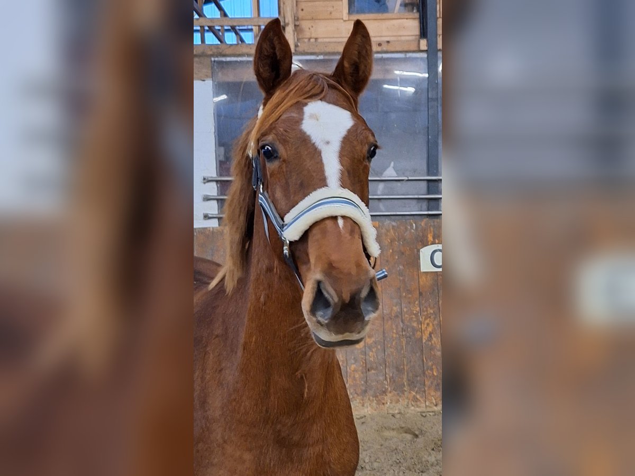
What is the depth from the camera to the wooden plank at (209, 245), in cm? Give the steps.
Opposite edges: (220, 226), (220, 263)
Physical size parallel to the image plane ~ 23.7 cm
Size in pixels = 263 - 226 = 37 px
Focal length ~ 440 px
Depth = focal length * physical size / size in pixels = 440 * 23.7 / 37 = 281.8 cm
